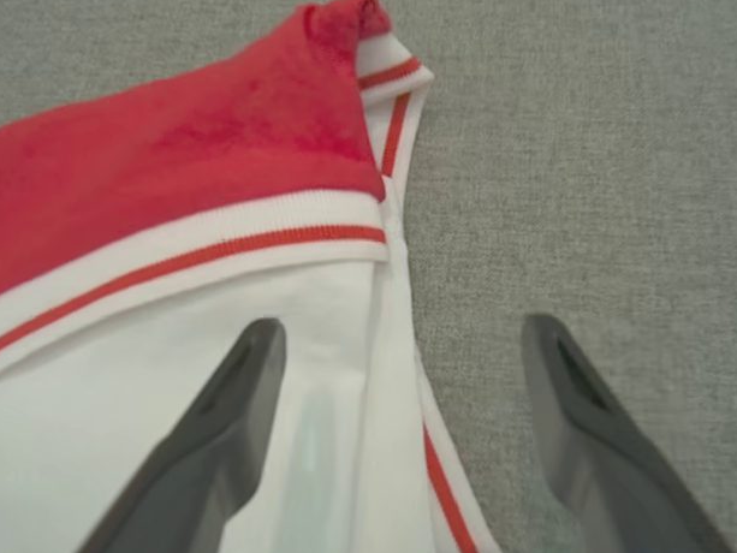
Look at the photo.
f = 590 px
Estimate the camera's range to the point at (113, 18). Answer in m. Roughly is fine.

approx. 0.19 metres

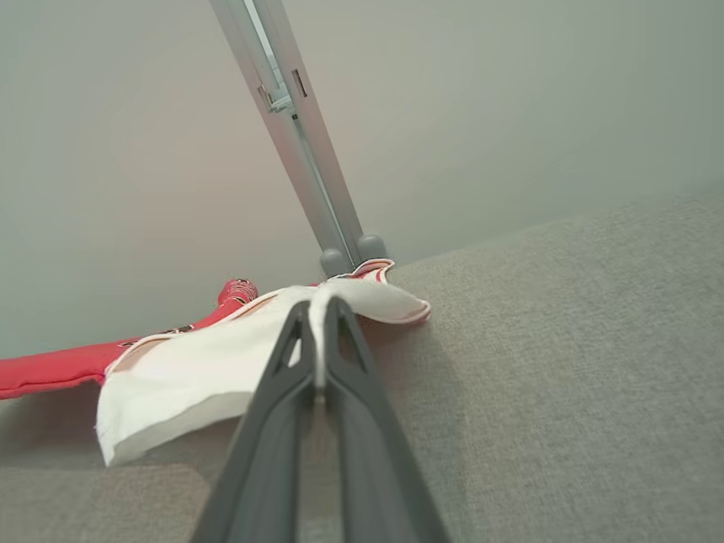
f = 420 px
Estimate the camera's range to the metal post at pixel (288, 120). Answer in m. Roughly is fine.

approx. 0.49 metres

